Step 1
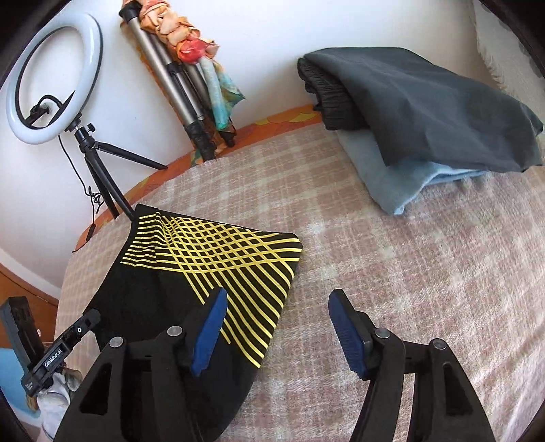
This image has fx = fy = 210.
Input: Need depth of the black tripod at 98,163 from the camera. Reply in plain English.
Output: In this image, the depth of the black tripod at 98,163 is roughly 0.251 m.
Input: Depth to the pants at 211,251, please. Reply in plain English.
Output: The image puts the pants at 211,251 at a depth of 0.186 m.
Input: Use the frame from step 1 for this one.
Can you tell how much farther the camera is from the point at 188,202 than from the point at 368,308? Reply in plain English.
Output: The offset in depth of the point at 188,202 relative to the point at 368,308 is 0.135 m.
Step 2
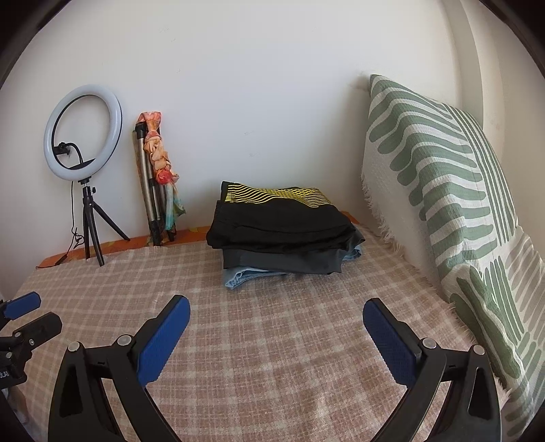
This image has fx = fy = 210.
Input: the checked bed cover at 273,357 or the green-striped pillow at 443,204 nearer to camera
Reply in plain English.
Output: Of the green-striped pillow at 443,204 and the checked bed cover at 273,357, the one nearer the lens is the checked bed cover.
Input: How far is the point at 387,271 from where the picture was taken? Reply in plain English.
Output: The point at 387,271 appears at a camera distance of 0.376 m.
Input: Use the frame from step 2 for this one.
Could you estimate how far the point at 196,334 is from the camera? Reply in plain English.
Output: The point at 196,334 is at a depth of 0.271 m.
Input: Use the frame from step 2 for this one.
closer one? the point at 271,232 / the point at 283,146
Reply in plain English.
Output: Depth-wise, of the point at 271,232 and the point at 283,146, the nearer is the point at 271,232.
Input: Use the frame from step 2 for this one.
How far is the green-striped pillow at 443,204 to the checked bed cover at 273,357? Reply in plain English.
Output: From the green-striped pillow at 443,204 to the checked bed cover at 273,357 it is 0.404 m.
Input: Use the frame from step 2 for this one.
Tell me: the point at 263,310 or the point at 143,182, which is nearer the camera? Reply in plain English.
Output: Between the point at 263,310 and the point at 143,182, the one closer to the camera is the point at 263,310.
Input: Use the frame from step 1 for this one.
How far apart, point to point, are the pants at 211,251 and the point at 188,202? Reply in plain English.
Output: The vector from the pants at 211,251 to the point at 188,202 has a length of 0.117 m.
